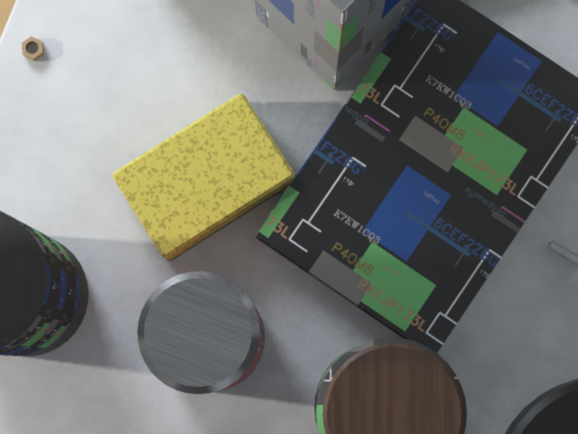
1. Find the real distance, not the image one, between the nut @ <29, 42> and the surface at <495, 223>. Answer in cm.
31.1
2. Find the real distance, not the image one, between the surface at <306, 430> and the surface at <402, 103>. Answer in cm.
20.9
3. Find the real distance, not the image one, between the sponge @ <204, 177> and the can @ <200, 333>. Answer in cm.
13.3
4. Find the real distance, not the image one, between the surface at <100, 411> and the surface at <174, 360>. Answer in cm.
13.8
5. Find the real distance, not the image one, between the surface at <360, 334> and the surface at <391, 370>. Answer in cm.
15.5
